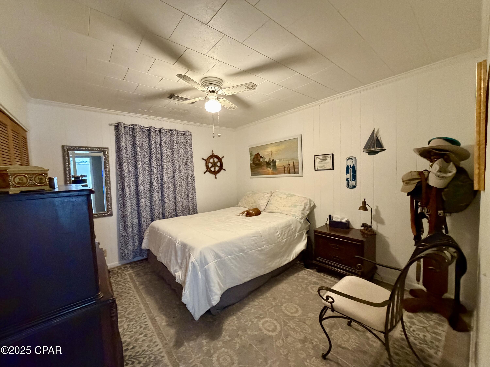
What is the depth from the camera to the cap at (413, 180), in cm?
189.5
